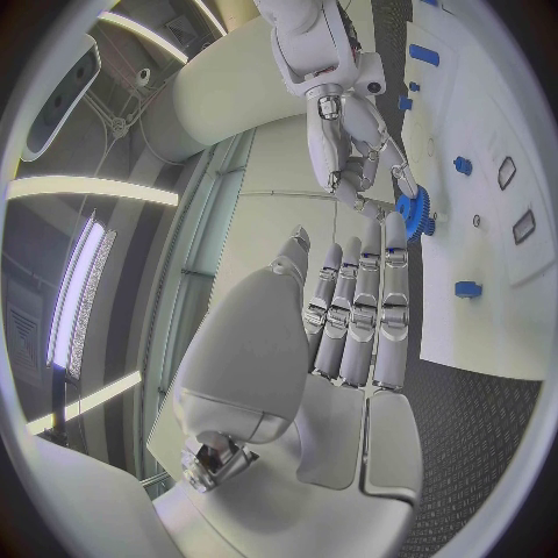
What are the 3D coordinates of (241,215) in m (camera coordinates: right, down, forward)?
(-0.324, -0.427, 1.199)

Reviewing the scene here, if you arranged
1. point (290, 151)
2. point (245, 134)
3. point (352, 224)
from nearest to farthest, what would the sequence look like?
point (352, 224) → point (290, 151) → point (245, 134)

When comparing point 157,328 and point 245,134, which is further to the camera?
point 245,134

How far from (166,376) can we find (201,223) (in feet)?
4.744

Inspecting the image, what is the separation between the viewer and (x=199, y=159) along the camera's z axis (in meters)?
1.413

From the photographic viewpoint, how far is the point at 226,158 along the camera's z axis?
1766mm

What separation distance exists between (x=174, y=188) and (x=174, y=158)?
1.165ft

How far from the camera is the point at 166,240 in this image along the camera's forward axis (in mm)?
1273

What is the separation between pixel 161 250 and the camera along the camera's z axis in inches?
48.80

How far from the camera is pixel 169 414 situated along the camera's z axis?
25.00 inches

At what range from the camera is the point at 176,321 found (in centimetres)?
147.9

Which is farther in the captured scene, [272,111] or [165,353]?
[165,353]

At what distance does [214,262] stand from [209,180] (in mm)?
870

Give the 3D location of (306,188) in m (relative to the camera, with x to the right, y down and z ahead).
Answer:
(0.184, -0.549, 1.073)

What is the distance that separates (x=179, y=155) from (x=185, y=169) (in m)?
0.177

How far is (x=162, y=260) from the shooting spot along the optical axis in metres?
1.263

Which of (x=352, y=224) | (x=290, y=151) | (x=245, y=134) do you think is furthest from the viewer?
(x=245, y=134)

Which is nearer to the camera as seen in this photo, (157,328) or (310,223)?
(310,223)

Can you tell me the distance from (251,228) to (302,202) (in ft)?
1.339

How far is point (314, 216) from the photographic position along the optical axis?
40.26 inches

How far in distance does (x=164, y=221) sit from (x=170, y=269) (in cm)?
40.5

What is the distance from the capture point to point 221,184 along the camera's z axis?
1708 mm

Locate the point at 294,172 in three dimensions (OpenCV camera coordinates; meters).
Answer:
(0.105, -0.691, 1.126)
